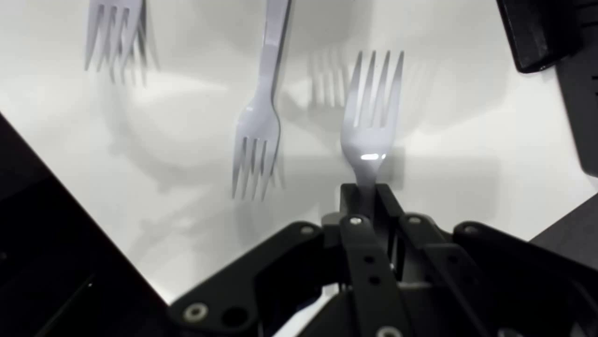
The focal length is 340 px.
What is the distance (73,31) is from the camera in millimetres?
176

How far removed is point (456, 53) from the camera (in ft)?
0.65

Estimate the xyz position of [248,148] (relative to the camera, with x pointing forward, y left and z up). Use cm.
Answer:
(20.2, 3.2, 1.3)

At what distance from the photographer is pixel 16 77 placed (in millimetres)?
180

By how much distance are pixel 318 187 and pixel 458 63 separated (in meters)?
0.11

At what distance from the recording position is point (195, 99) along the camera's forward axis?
0.19 m

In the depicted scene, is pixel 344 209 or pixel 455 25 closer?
pixel 344 209

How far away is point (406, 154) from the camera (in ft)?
0.69

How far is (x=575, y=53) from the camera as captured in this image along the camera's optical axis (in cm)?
18.3

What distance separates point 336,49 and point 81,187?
0.17 meters

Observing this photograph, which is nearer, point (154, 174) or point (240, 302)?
point (240, 302)

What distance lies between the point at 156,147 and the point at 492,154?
0.20 metres

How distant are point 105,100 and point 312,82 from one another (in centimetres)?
11.4

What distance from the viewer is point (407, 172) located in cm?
21.4

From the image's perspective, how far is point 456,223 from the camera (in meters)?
0.22

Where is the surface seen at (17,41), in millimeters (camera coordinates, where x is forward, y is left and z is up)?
(175, 145, 66)

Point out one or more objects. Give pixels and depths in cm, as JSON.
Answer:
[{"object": "white tabletop", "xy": [187, 135], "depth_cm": 19.7}, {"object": "corner fork", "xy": [114, 18], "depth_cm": 17.7}]

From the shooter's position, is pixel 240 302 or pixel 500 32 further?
pixel 500 32
